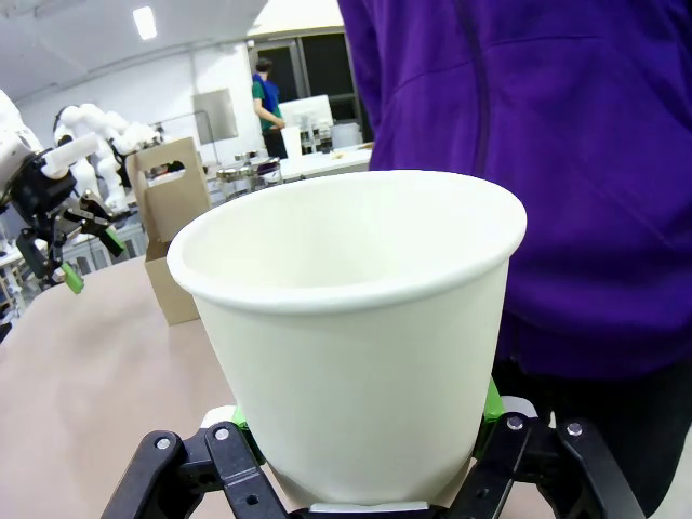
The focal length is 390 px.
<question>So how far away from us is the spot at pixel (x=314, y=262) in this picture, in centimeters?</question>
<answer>About 13.7 cm.</answer>
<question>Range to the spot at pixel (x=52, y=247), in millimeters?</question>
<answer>About 375 mm.</answer>
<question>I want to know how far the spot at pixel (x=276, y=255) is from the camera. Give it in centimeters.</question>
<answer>Roughly 12.9 cm from the viewpoint.</answer>
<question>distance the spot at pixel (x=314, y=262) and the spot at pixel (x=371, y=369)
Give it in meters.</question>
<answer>Looks like 0.073 m.</answer>
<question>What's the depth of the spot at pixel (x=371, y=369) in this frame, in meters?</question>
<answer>0.069 m from the camera.</answer>
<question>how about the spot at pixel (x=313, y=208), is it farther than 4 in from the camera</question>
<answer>yes</answer>
